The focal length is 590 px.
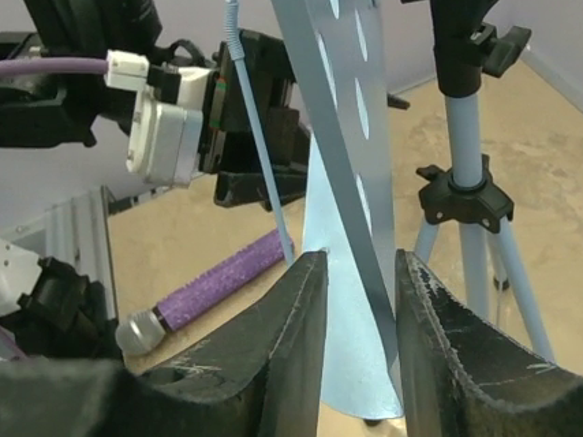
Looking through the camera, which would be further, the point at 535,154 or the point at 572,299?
the point at 535,154

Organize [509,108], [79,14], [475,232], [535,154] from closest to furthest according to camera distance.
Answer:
[79,14], [475,232], [535,154], [509,108]

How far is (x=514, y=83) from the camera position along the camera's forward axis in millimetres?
896

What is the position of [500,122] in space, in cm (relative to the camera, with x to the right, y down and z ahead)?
(31.1, -14.3, 84.9)

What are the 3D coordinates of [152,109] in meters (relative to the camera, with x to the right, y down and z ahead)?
(-0.068, -0.054, 0.301)

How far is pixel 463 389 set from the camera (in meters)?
0.066

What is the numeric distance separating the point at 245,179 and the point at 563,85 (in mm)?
697

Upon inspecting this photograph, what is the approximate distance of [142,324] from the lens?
28.77 inches

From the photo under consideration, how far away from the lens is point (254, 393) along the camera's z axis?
0.222ft

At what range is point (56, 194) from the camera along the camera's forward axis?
3.190 ft

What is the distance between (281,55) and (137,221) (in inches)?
24.23

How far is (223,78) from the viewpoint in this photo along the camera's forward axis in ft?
1.103

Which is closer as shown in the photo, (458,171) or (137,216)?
(458,171)

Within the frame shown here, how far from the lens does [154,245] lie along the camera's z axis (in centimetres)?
87.5

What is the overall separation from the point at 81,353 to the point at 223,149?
1.613 feet

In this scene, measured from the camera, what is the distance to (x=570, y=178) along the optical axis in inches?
29.42

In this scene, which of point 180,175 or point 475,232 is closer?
point 180,175

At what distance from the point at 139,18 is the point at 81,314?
46.8 cm

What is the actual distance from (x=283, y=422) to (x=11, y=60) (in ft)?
1.260

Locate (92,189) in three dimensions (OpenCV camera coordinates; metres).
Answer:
(-0.313, -0.048, 0.985)

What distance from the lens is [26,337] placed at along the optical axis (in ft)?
2.248

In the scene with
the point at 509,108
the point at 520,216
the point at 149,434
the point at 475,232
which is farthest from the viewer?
the point at 509,108

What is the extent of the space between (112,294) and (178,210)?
154 mm
